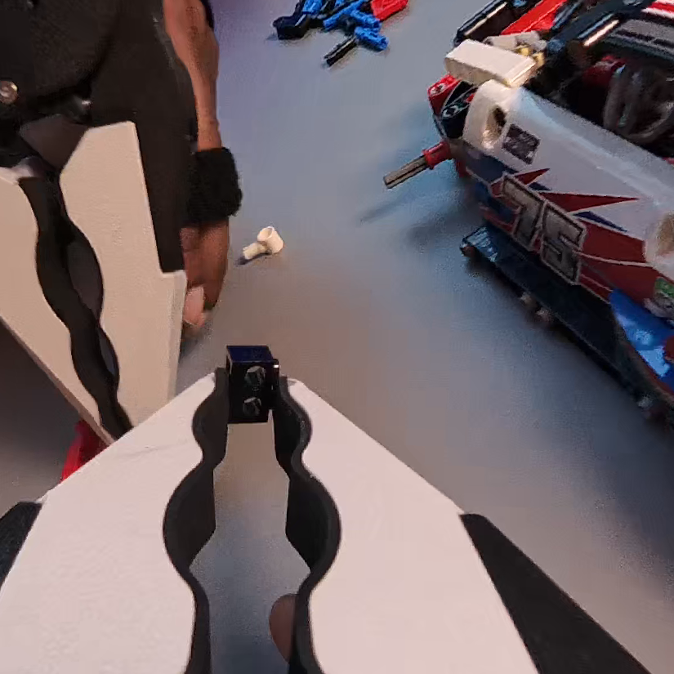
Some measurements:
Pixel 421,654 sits 7.0 centimetres from the camera.
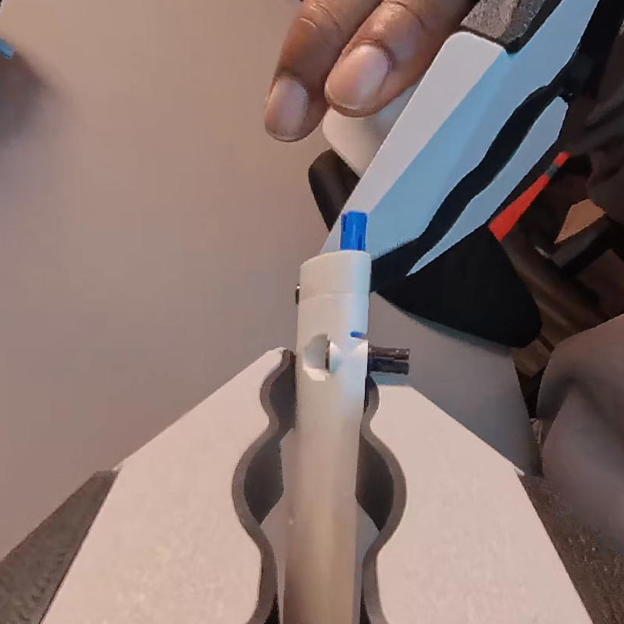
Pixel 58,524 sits 8.3 centimetres from the camera.
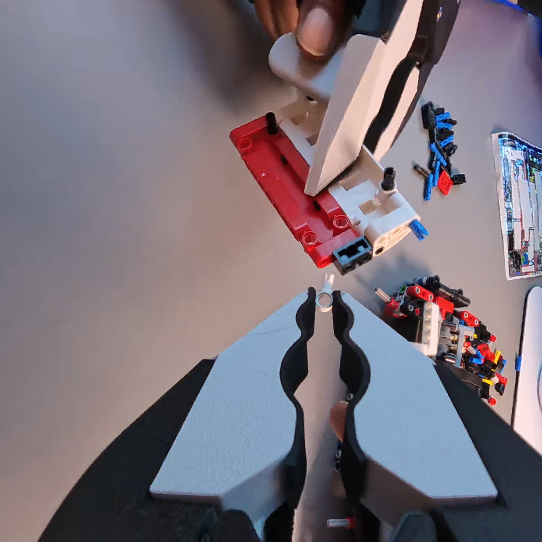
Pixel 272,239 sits 23.6 centimetres from the camera.
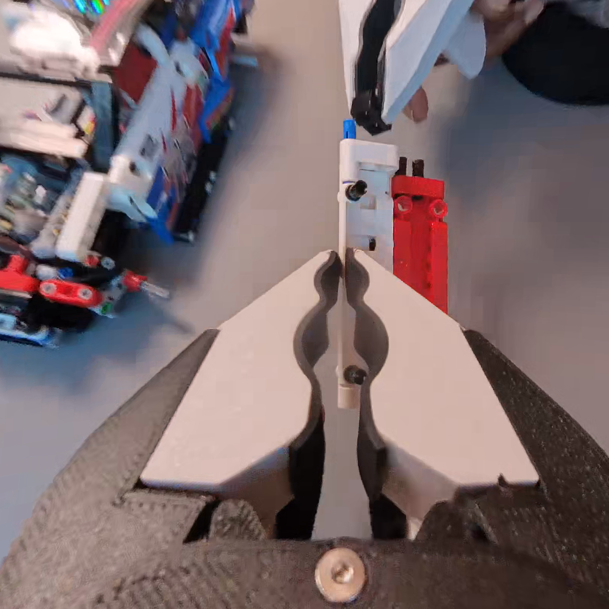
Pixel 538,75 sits 24.8 centimetres from the camera.
